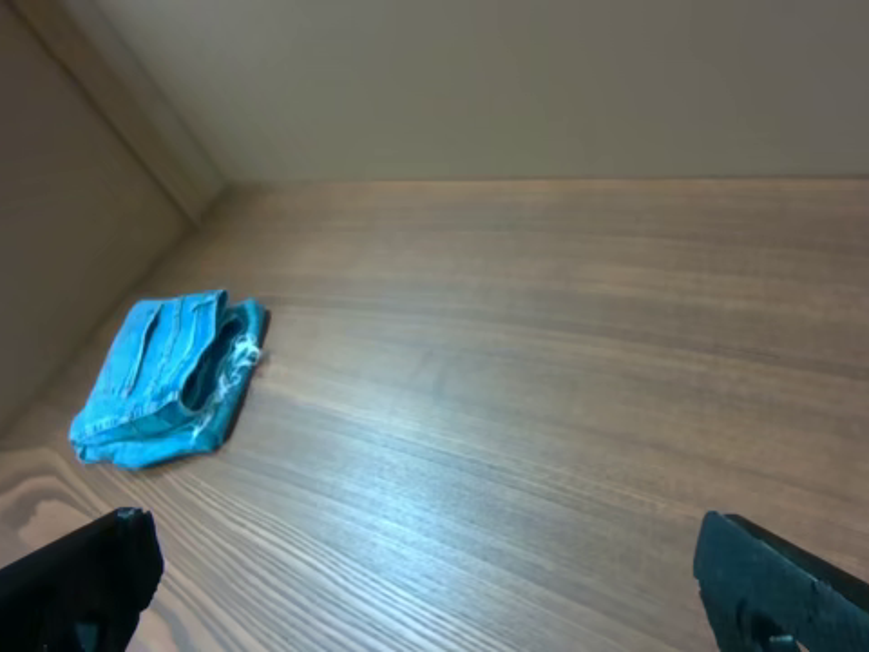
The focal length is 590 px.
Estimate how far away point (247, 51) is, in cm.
81.0
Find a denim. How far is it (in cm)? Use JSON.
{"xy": [156, 413], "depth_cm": 65.2}
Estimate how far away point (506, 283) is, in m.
0.65
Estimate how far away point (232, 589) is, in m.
0.53
